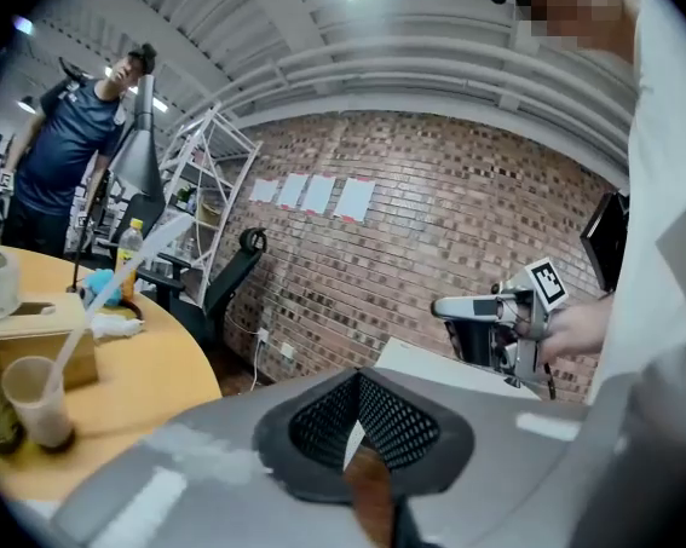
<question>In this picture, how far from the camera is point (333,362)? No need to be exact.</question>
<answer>Around 108 centimetres</answer>
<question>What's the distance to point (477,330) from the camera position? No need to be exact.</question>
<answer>Around 21 centimetres</answer>
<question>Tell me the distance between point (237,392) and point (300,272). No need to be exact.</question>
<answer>Around 96 centimetres</answer>
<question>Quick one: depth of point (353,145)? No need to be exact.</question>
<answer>Around 124 centimetres</answer>
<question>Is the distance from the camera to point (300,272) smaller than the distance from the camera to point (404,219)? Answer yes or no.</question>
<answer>No</answer>
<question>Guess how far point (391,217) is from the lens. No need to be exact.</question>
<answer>Around 107 centimetres</answer>
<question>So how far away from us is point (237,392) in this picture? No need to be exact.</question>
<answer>Around 105 centimetres</answer>
